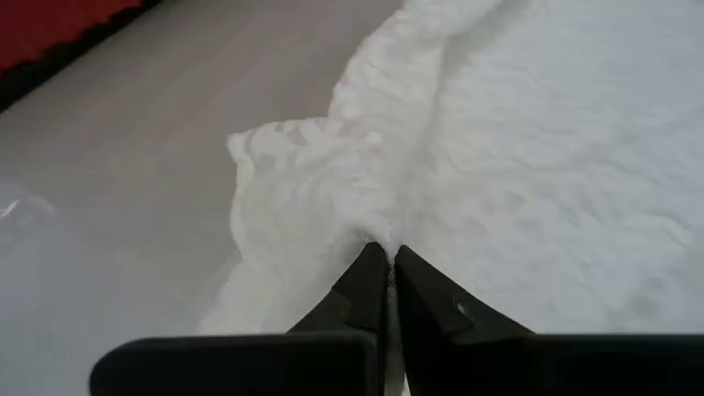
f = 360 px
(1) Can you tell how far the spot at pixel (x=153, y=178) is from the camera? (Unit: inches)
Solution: 10.5 in.
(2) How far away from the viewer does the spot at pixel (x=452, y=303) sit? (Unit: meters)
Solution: 0.069 m.
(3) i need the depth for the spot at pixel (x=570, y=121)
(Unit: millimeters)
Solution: 276 mm.
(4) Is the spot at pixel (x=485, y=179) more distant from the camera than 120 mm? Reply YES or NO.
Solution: YES.
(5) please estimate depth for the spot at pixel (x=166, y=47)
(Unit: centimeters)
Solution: 33.3 cm.
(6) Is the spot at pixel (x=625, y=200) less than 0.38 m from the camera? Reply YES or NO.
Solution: YES.
